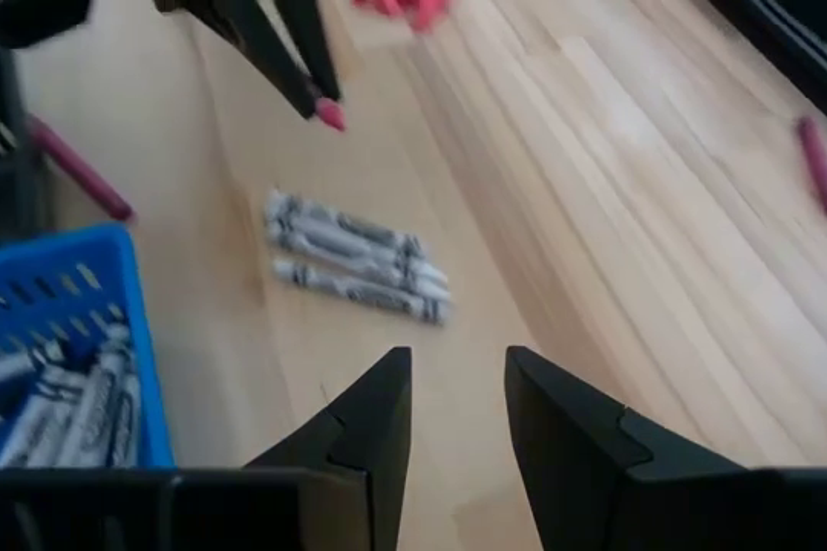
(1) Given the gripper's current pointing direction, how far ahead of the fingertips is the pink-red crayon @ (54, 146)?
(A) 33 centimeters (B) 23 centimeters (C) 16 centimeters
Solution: C
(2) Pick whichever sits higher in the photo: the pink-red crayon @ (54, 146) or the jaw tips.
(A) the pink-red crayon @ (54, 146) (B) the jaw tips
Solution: A
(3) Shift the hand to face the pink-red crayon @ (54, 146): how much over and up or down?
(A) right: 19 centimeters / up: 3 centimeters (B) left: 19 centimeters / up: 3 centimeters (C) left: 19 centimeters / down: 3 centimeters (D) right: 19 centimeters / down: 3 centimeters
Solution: B
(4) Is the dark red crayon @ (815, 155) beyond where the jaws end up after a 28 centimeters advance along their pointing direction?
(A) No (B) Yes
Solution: A
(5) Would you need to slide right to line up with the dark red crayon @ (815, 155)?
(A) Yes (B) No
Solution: A
